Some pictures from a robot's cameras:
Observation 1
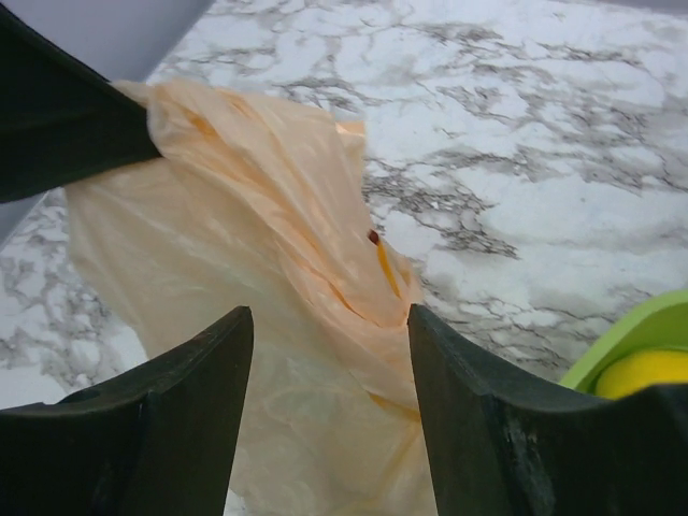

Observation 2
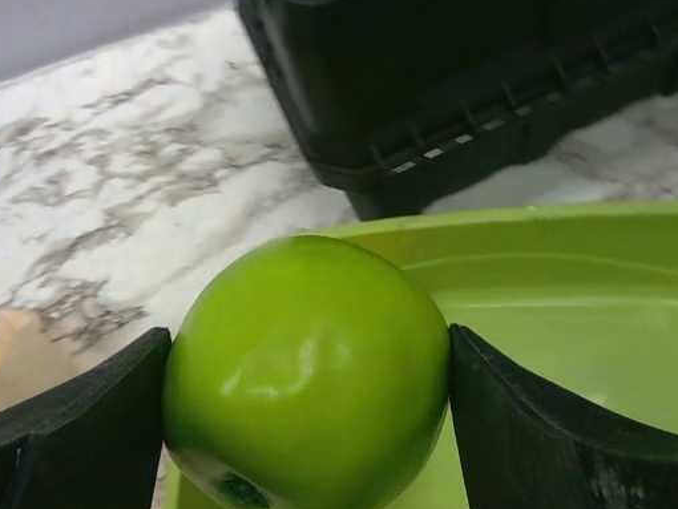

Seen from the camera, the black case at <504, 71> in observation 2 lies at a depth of 28.7 cm.
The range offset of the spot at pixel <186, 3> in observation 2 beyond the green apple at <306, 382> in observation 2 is 45.4 cm.
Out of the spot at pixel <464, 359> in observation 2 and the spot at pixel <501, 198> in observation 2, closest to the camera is the spot at pixel <464, 359> in observation 2.
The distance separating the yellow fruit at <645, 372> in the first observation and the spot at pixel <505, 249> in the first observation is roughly 14.2 cm.
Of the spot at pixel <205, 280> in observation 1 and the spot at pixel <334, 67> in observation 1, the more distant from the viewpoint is the spot at pixel <334, 67> in observation 1.
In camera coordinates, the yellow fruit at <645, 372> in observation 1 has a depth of 26.6 cm.
